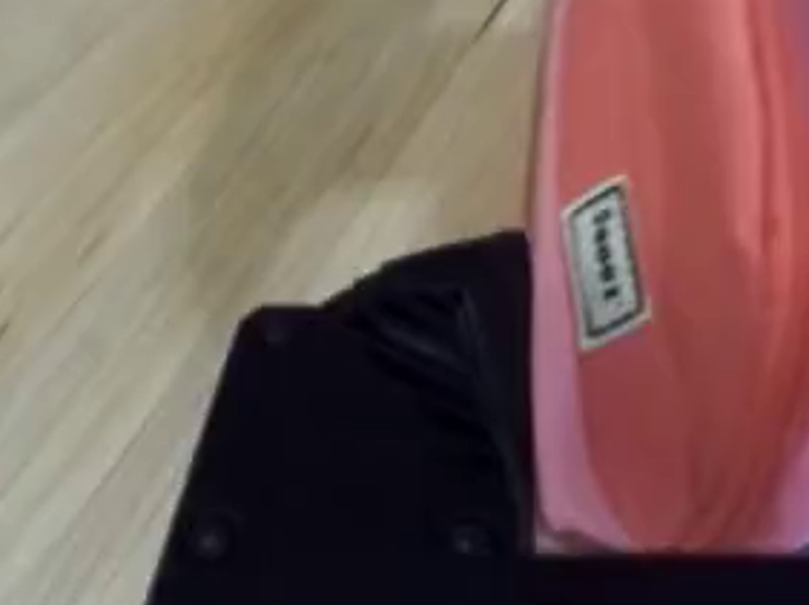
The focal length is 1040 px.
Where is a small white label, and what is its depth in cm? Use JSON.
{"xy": [598, 219], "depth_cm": 23.4}
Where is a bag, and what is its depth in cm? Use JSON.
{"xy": [698, 179], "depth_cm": 22.2}
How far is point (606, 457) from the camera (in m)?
0.230
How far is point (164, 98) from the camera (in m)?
0.290
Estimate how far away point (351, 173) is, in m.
0.287
